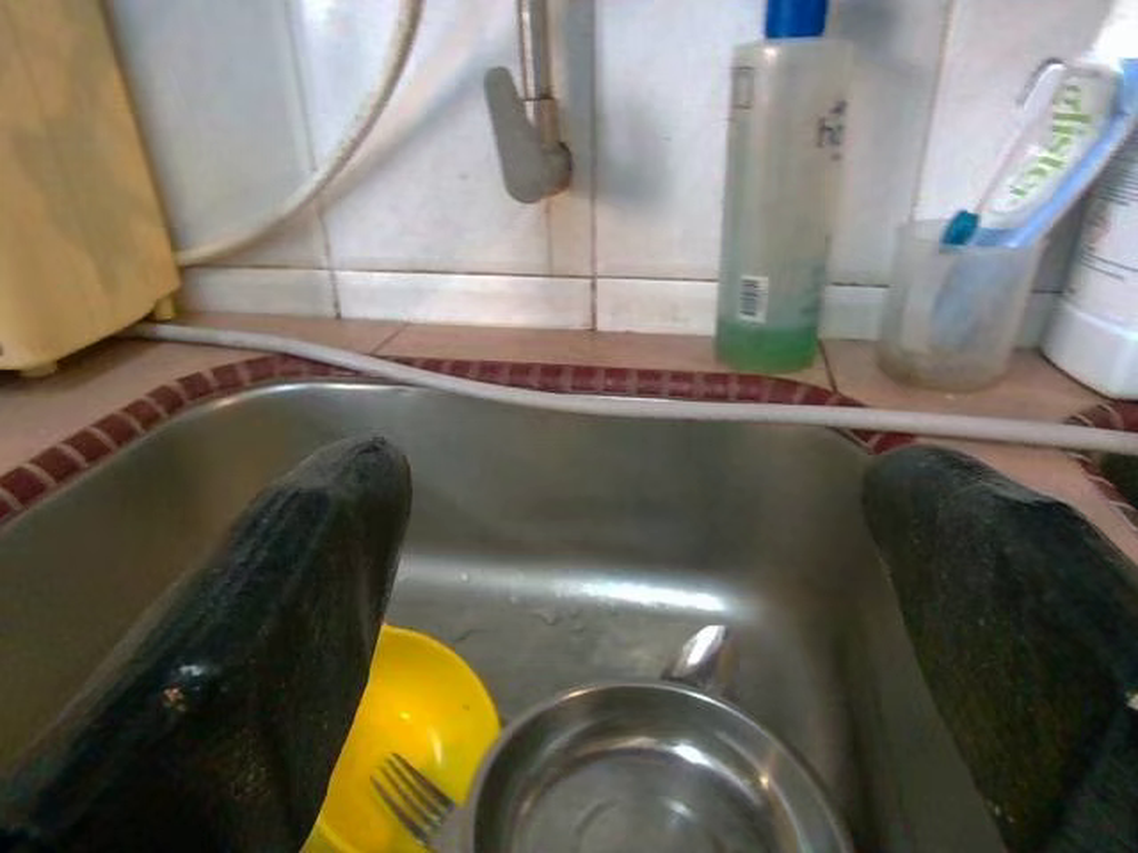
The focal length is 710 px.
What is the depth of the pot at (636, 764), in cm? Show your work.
True size ~ 15.3 cm
Edge pixels: (486, 764), (806, 764)
Apparent size = 806 - 486 = 320 px
Depth = focal length * true size / apparent size = 710 * 15.3 / 320 = 33.9 cm
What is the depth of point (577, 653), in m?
0.43
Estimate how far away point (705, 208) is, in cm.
44.8
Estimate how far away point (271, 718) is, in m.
0.06
